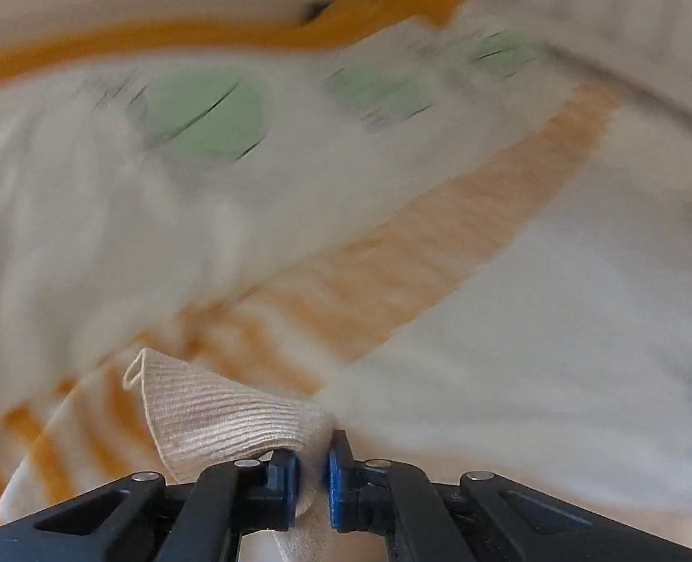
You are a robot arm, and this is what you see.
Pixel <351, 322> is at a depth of 10 in.
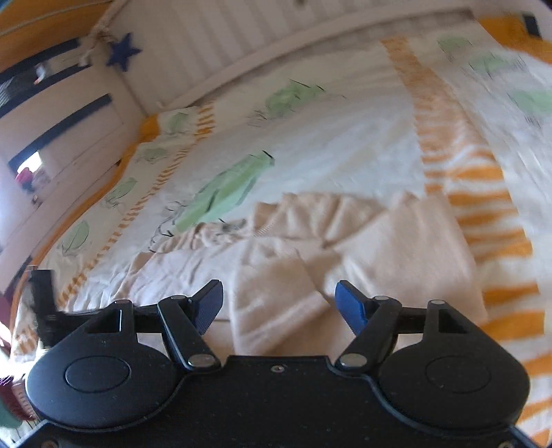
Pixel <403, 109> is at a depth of 16 in.
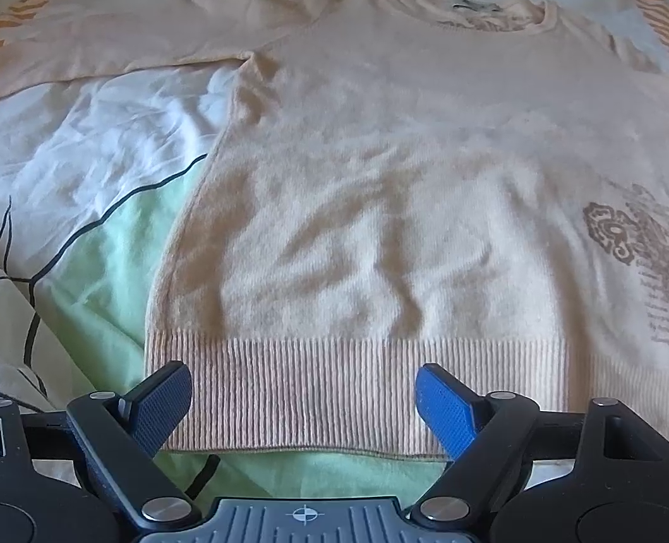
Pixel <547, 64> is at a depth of 13 in.
